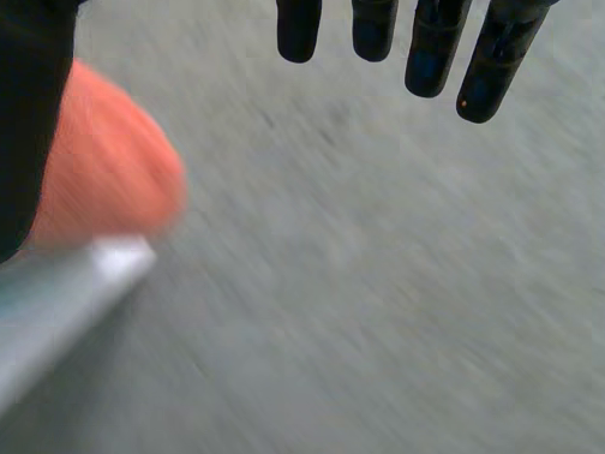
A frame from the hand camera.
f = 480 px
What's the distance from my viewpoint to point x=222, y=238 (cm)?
59.7cm
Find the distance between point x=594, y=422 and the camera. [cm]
67.4cm
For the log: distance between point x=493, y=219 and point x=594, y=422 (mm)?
331mm
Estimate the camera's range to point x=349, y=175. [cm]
59.5cm
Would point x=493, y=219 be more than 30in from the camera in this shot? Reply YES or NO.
NO
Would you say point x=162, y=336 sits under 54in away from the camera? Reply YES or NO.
YES
